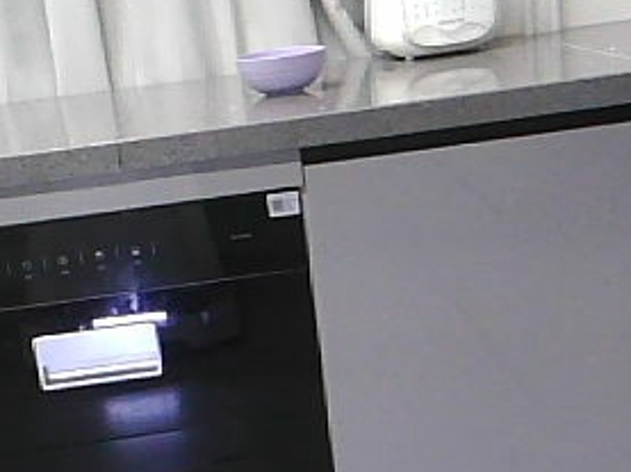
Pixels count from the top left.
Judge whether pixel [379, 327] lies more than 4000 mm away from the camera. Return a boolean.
false

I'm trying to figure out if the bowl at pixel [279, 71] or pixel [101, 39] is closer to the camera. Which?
The bowl at pixel [279, 71].

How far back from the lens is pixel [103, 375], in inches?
59.5 in from the camera.

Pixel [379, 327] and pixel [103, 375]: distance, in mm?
Approximately 376 mm.

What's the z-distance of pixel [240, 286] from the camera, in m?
1.496 m or so.

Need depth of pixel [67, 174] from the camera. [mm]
1423 mm, roughly.

